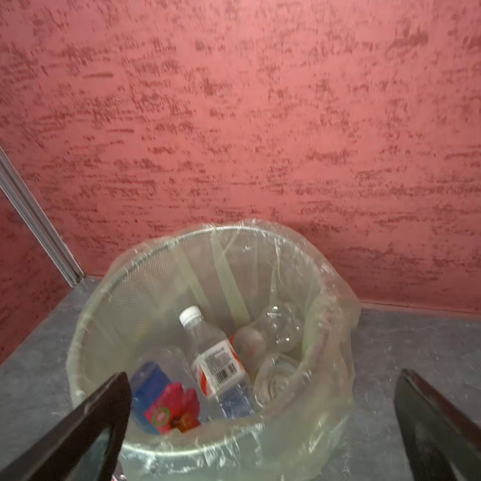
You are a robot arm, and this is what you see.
Q: Give the along-axis distance from the fingertip plane to the bin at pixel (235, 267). (in inches) Roughly is fine.
A: 11
Q: Left or right: which way must the jaws travel to line up with the bin?
A: left
